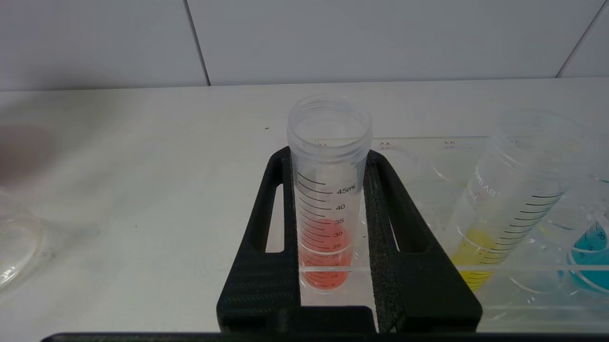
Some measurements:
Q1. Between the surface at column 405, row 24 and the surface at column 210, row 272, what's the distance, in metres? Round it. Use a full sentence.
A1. A string stretched from the surface at column 405, row 24 to the surface at column 210, row 272 would measure 0.29 metres.

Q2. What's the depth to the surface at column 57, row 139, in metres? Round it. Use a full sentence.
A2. The camera sees the surface at column 57, row 139 at a depth of 0.31 metres.

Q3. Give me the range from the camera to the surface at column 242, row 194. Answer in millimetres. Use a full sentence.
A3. The surface at column 242, row 194 appears at a camera distance of 251 millimetres.

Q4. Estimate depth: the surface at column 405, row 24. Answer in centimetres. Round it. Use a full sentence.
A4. The estimated depth of the surface at column 405, row 24 from the camera is 31 centimetres.

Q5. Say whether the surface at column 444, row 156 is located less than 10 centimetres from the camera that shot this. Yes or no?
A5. No.

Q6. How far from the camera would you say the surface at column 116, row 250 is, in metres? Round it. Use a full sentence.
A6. The surface at column 116, row 250 has a depth from the camera of 0.22 metres.

